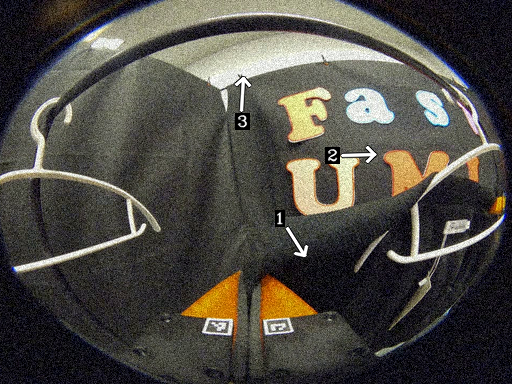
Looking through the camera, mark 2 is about 557 mm away.
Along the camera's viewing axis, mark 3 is 935 mm out.
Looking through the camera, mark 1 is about 115 mm away.
